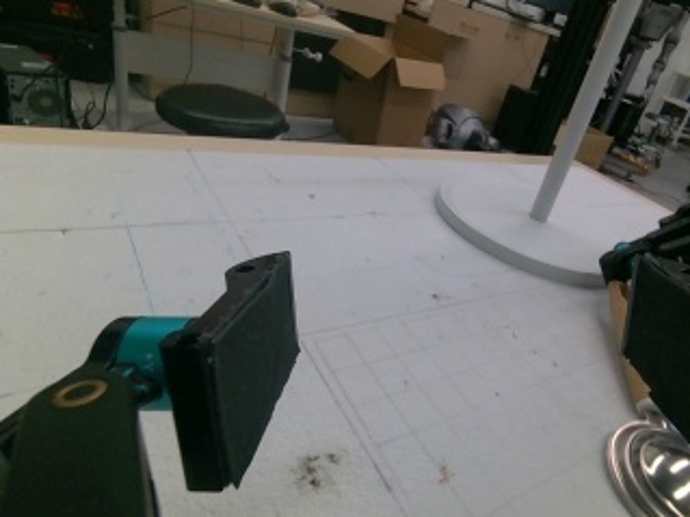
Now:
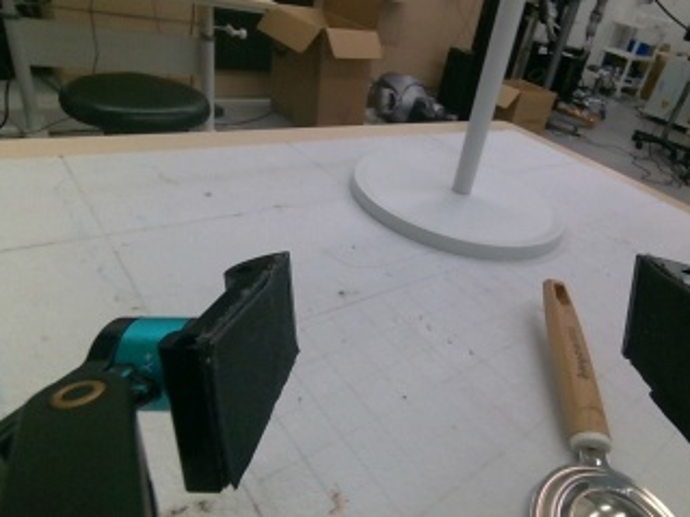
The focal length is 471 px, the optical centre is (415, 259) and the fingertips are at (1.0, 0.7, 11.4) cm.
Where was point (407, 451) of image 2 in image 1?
[503, 440]
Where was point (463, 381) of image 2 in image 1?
[550, 388]
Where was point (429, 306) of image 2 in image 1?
[514, 317]
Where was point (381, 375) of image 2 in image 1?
[476, 372]
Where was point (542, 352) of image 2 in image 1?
[621, 372]
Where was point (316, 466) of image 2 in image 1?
[425, 441]
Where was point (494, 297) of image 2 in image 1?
[573, 317]
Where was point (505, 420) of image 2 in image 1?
[590, 428]
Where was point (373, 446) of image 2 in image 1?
[472, 432]
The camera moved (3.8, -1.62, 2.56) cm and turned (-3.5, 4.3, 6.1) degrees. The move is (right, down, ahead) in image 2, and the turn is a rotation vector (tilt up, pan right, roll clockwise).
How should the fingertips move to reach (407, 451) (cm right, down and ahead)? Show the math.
In image 1: (503, 440)
Lens distortion: small
Corrected for the turn = (503, 440) rotated by (3.5, -4.3, -6.1) degrees = (482, 398)
Disparity in x = 482 - 407 = 75 px
Pixels from centre = 482 - 415 = 67 px
Depth = (focal length · move right - pixels from centre · move ahead) / disparity = (471 · 3.8 - 67 · 2.56) / 75 = (1789.8 - 171.52) / 75 = 1618.28 / 75 = 21.6 cm
Right of the camera = (x - centre x) · depth / focal length = (407 - 415) · 21.6 / 471 = -0.4 cm
Down from the camera = (y - centre y) · depth / focal length = (451 - 259) · 21.6 / 471 = 8.8 cm
From the fingertips = (right, down, depth) - fingertips = (-0.4, 8.8, 21.6) - (1.0, 0.7, 11.4) = (-1.4, 8.1, 10.2) cm
Between the fingers? no
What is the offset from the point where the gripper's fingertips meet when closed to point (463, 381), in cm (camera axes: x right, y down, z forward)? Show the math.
In image 1: (550, 388)
Lens distortion: small
Corrected for the turn = (550, 388) rotated by (3.5, -4.3, -6.1) degrees = (522, 343)
Disparity in x = 522 - 463 = 59 px
Pixels from centre = 522 - 415 = 107 px
Depth = (focal length · move right - pixels from centre · move ahead) / disparity = (471 · 3.8 - 107 · 2.56) / 59 = (1789.8 - 273.92) / 59 = 1515.88 / 59 = 25.7 cm
Right of the camera = (x - centre x) · depth / focal length = (463 - 415) · 25.7 / 471 = 2.6 cm
Down from the camera = (y - centre y) · depth / focal length = (381 - 259) · 25.7 / 471 = 6.7 cm
From the fingertips = (right, down, depth) - fingertips = (2.6, 6.7, 25.7) - (1.0, 0.7, 11.4) = (1.6, 6.0, 14.3) cm
Between the fingers? no
